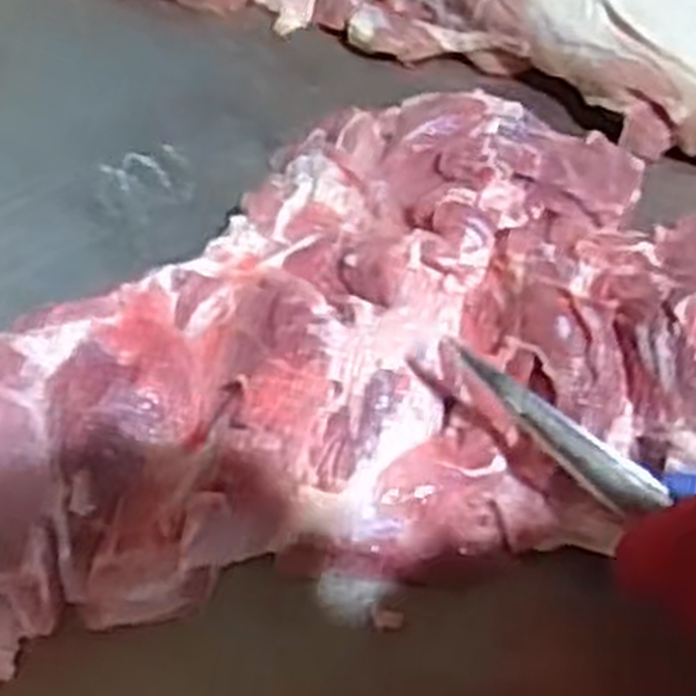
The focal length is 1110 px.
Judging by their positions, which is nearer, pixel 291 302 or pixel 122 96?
pixel 291 302

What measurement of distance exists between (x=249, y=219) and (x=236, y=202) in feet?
0.147

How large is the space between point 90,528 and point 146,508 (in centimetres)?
3.6

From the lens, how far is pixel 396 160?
0.803 meters

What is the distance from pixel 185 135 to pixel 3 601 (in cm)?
40.2

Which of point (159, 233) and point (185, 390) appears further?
point (159, 233)

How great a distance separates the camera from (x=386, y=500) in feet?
2.235

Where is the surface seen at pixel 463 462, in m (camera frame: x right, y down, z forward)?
(0.070, 0.071, 0.686)

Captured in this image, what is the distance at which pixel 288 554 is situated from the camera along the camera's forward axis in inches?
27.27

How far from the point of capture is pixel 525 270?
73.7cm

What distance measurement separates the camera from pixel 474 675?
682 millimetres

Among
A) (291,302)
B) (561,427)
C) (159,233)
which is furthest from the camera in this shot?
(159,233)

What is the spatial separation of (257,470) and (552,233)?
26.7 centimetres

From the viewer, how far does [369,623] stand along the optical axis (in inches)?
27.21

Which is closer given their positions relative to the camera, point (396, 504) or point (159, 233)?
point (396, 504)

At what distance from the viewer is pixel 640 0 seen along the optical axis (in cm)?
88.1

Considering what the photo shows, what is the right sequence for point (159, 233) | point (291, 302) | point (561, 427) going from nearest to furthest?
point (561, 427), point (291, 302), point (159, 233)

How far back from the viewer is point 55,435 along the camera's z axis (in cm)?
66.0

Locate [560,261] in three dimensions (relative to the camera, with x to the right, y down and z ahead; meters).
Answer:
(0.138, -0.056, 0.740)

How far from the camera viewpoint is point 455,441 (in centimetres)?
68.9

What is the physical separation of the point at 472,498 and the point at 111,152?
15.82 inches

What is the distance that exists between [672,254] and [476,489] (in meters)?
0.205

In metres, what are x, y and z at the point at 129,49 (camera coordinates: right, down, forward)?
(-0.182, -0.246, 0.917)
